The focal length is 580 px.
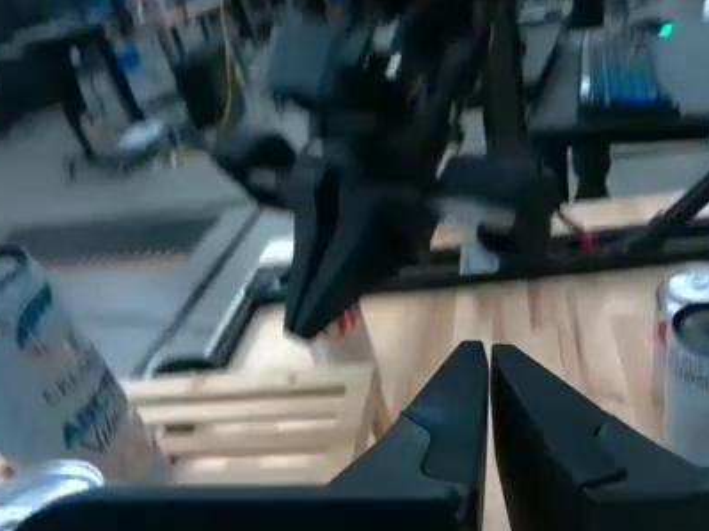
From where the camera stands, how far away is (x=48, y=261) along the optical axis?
328.7 cm

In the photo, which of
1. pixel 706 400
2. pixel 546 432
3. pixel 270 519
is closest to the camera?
pixel 270 519

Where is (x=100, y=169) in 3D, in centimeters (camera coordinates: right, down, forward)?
(-181.6, -69.6, 444.9)

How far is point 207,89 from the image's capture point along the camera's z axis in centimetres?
447.4

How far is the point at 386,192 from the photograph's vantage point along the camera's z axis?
26.3cm

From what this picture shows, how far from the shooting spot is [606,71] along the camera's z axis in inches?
39.01

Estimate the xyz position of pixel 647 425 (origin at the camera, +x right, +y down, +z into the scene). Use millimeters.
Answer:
(259, 142, 477)

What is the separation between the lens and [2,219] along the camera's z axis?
397.2cm

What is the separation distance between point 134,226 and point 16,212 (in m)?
1.095

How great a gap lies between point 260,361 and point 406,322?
0.179 meters

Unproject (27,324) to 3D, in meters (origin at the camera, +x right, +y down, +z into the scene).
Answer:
(-0.137, 0.025, 0.264)

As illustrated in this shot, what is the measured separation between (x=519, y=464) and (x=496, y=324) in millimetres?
588

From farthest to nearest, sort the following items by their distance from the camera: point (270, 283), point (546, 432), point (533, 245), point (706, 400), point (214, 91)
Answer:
point (214, 91)
point (270, 283)
point (706, 400)
point (533, 245)
point (546, 432)

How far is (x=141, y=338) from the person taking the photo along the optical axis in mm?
2462

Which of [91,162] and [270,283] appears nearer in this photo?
[270,283]

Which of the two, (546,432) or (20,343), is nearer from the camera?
(546,432)

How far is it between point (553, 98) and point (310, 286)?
2.836 feet

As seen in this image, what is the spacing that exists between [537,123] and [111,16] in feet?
12.651

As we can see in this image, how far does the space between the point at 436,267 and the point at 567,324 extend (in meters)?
0.198

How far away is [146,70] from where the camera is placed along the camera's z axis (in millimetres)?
4840

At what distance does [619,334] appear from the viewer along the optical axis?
0.580m

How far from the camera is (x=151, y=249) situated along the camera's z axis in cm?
314.8

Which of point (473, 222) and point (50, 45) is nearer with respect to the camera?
point (473, 222)
